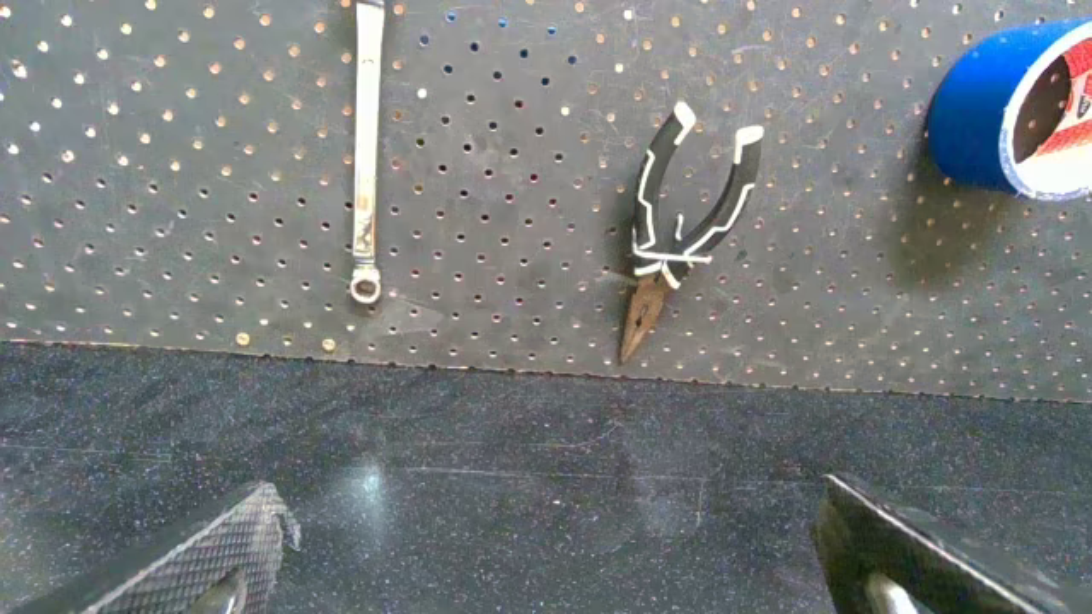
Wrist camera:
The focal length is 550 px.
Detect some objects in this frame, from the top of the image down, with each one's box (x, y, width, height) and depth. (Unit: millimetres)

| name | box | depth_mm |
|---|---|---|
| silver wrench | [350, 0, 36, 304] | 296 |
| blue tape roll | [928, 17, 164, 184] | 295 |
| black and white pliers | [619, 101, 145, 262] | 305 |

